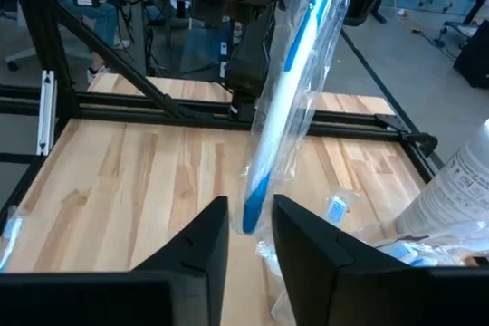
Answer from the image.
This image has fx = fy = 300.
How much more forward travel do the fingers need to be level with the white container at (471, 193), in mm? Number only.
233
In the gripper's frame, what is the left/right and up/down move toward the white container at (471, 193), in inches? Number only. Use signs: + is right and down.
(11.6, 4.4)
